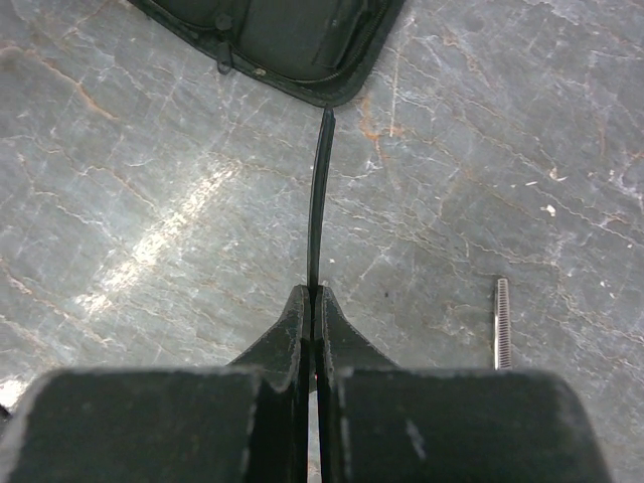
(1) Estimate the distance between the camera and the spot at (x=161, y=196).
Options: 25.6 centimetres | 16.2 centimetres | 6.4 centimetres | 10.2 centimetres
Solution: 25.6 centimetres
(2) What's the distance to the spot at (x=205, y=193) from the camera position?
Options: 10.4 centimetres | 25.8 centimetres | 16.4 centimetres
Solution: 25.8 centimetres
(3) Find the distance between the spot at (x=161, y=196) and the spot at (x=29, y=321).
Options: 11.8 centimetres | 7.5 centimetres | 29.4 centimetres | 18.6 centimetres
Solution: 11.8 centimetres
